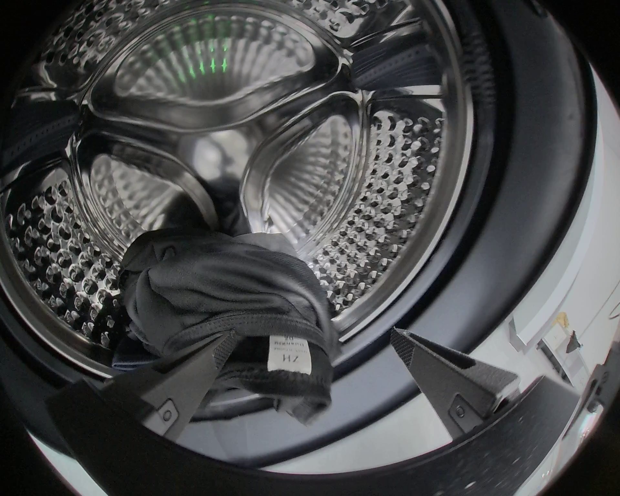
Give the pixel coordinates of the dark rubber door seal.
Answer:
(517, 194)

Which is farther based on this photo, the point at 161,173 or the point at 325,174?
the point at 325,174

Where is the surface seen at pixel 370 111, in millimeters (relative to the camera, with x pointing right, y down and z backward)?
(99, -218, -213)

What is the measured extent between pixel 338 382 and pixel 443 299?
11.2 cm

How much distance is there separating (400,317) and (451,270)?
5.8 centimetres

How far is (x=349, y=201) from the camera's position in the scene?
298 mm

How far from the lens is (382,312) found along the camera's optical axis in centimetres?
14.4

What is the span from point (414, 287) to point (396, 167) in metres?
0.172

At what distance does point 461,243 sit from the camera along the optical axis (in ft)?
0.318

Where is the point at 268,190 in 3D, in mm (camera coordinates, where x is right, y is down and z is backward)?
(-60, -88, -247)

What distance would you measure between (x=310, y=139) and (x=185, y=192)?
0.201 meters

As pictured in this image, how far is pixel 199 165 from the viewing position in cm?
18.0

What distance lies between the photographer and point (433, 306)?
109 millimetres

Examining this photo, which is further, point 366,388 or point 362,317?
point 362,317

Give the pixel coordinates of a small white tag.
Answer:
(289,353)

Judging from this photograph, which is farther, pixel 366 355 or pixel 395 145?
pixel 395 145

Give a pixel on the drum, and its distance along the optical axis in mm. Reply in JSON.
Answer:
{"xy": [387, 194], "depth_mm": 229}

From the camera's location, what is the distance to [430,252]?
11.8 centimetres

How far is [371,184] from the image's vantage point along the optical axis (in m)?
0.258

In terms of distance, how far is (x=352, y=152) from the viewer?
0.893 feet
